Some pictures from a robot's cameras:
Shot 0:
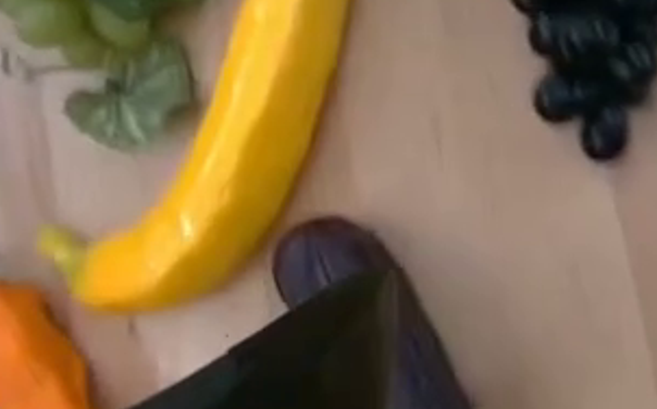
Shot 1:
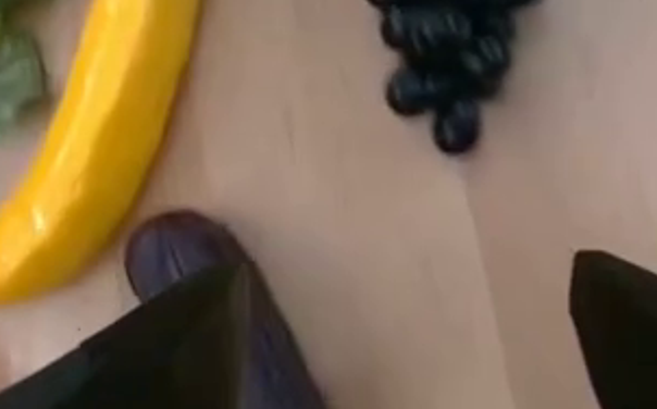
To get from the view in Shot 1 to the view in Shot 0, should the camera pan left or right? left
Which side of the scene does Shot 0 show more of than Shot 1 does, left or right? left
